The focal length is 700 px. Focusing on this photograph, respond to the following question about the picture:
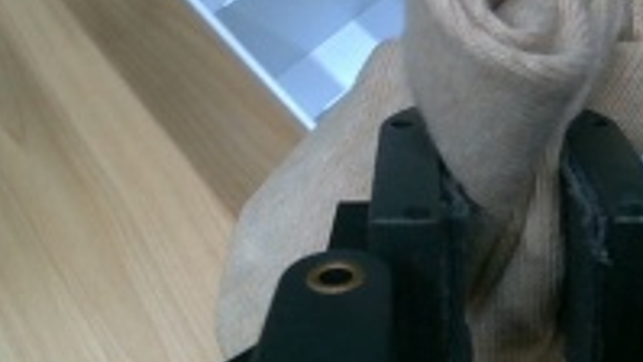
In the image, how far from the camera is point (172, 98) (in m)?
0.322

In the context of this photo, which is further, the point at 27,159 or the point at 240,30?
the point at 27,159

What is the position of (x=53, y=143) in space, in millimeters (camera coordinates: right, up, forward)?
(-115, 17, 328)

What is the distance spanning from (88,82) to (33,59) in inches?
1.34

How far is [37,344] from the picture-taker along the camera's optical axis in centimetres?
29.1

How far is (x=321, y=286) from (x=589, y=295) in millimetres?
30

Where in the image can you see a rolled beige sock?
(512, 33)

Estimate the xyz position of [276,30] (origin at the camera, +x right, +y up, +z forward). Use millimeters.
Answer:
(-18, 61, 286)

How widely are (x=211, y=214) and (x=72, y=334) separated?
0.217ft

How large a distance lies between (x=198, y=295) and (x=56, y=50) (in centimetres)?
14.8

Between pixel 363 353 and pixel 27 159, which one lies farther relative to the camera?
pixel 27 159

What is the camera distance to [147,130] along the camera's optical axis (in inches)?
12.54

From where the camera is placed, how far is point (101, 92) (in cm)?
33.3

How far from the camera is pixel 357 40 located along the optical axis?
306 mm

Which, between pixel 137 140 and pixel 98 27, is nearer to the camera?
pixel 137 140

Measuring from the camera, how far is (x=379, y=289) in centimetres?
6.6

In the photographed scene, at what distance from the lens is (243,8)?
26.6cm

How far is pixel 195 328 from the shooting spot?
27.7 cm
